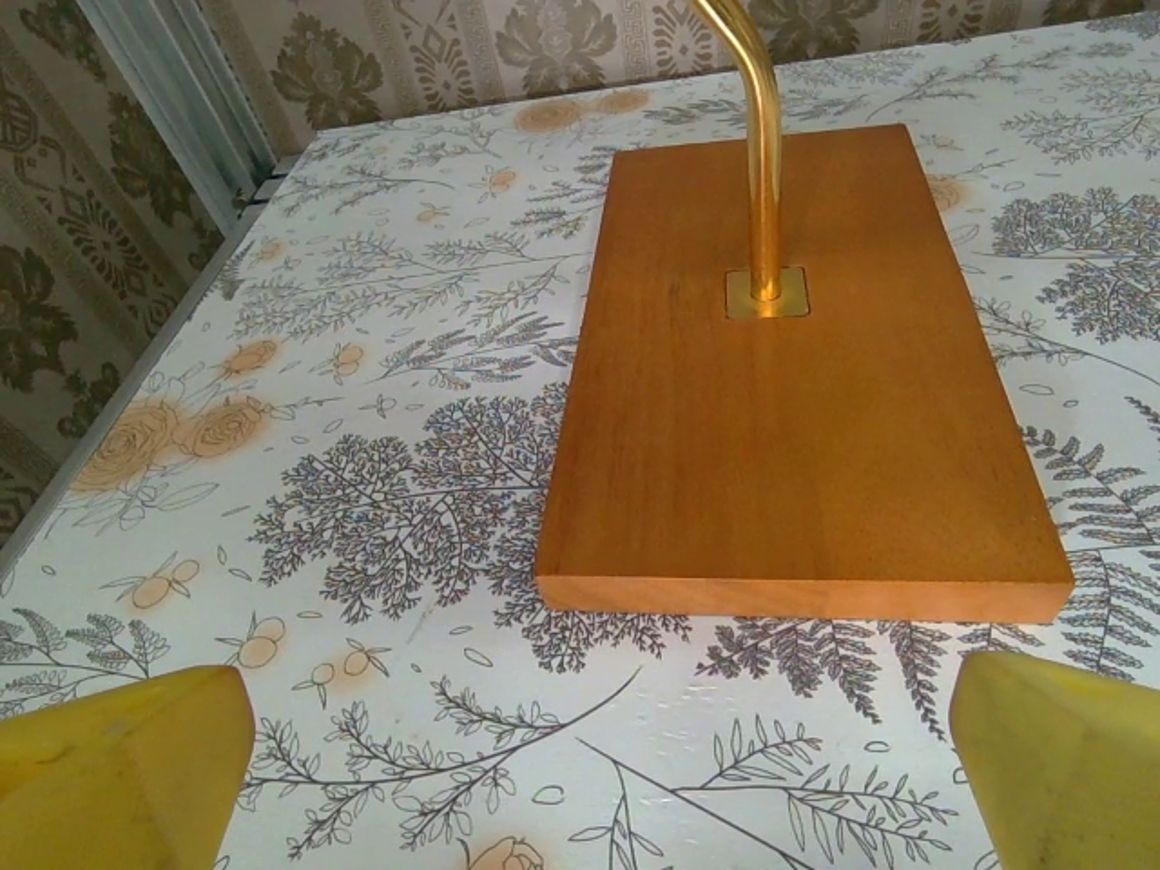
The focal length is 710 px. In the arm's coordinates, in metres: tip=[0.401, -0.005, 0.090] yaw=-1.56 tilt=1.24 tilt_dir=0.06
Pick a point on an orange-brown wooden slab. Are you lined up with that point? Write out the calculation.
Orange-brown wooden slab: pixel (827, 463)
Going straight down, the gripper lands at: (655, 849)
Gap right in the picture ≈ 0.053 m
Gap up in the picture ≈ 0.080 m
Picture right, in the arm's axes = (cos(yaw), sin(yaw)) = (cos(-1.56), sin(-1.56)) = (0.011, -1.000)
Picture up, in the arm's axes = (-sin(yaw), cos(yaw)) = (1.000, 0.011)
Move = gap right × picture right + gap up × picture up = 0.053 × (0.011, -1.000) + 0.080 × (1.000, 0.011) = (0.081, -0.052) m
New position = tip + move = (0.401, -0.005) + (0.081, -0.052) = (0.482, -0.057) m
Length of the move = √(0.081² + (-0.052)²) = 0.096 m
Lined up (within 0.02 m)? 0.096 ≥ 0.02, so no
